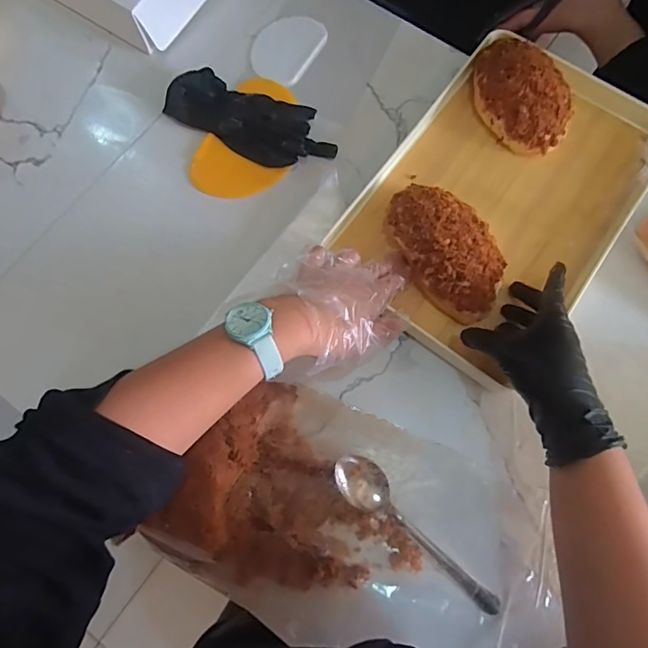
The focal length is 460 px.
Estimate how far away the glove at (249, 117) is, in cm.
50.3
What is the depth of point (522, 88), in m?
0.452
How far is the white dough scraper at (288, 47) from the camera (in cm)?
54.1
